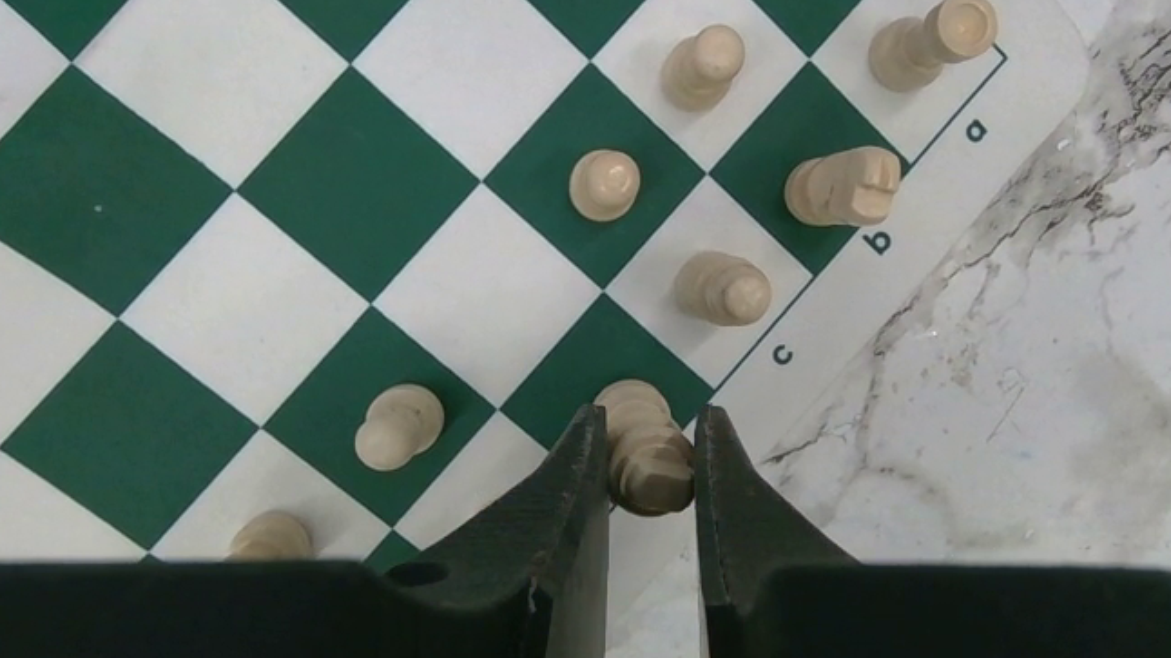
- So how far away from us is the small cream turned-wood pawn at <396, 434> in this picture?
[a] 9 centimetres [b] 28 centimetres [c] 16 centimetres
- [c]
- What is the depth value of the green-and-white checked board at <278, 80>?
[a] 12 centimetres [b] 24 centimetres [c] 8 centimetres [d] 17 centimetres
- [d]
